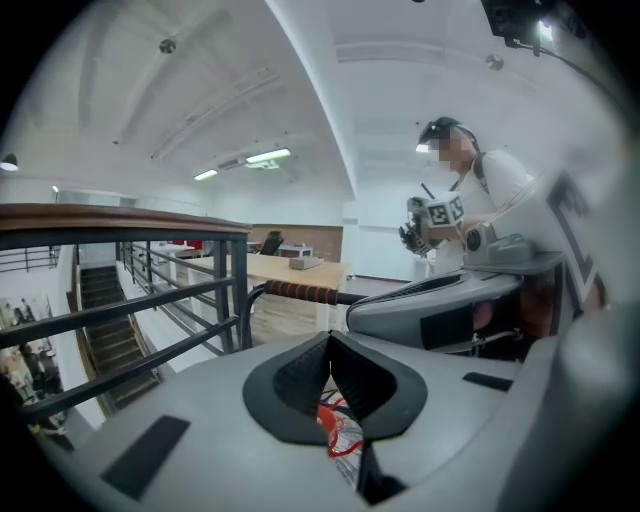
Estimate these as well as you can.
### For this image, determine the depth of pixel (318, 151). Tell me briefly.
Roughly 3.33 m from the viewpoint.

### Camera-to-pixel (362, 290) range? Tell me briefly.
It's about 3.00 m away.

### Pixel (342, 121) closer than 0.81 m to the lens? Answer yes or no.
no

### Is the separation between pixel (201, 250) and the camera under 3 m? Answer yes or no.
no

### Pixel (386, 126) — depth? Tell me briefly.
Somewhere near 2.30 m.

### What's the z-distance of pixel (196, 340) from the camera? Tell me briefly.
It's 0.39 m away.

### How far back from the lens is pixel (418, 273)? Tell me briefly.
3.60 m, roughly.

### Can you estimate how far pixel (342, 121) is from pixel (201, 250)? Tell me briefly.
Roughly 5.78 m in a straight line.

